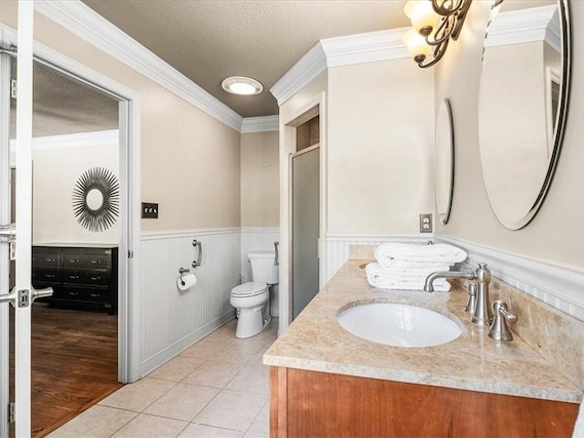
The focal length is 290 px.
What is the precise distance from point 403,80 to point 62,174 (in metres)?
4.44

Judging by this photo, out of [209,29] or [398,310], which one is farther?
[209,29]

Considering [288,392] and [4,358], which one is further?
[4,358]

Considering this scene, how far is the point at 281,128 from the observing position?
2670 millimetres

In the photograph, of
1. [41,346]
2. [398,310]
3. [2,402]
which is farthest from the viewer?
[41,346]

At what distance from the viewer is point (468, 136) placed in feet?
3.82

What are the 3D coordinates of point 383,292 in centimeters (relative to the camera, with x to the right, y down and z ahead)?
(36, 29, 113)

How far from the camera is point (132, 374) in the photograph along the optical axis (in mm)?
2066

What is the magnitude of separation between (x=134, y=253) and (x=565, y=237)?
2.27 metres

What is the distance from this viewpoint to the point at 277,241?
3377 millimetres

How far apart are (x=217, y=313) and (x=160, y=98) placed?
2084mm

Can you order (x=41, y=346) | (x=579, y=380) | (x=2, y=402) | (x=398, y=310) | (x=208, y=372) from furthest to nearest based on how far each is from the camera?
(x=41, y=346)
(x=208, y=372)
(x=2, y=402)
(x=398, y=310)
(x=579, y=380)

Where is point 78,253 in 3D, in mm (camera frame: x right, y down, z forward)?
(-2497, 410, 3537)

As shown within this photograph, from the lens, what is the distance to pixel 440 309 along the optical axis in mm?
933

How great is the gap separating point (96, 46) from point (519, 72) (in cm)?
222

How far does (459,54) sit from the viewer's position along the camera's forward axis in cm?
129

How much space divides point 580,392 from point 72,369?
291 cm

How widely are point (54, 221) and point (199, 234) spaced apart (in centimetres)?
267

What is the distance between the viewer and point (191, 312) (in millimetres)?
2672

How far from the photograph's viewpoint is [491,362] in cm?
59

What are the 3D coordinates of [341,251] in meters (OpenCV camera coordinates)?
(0.34, 0.22, 1.94)

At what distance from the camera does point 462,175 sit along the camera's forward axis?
124 cm

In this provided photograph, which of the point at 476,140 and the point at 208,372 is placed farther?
the point at 208,372
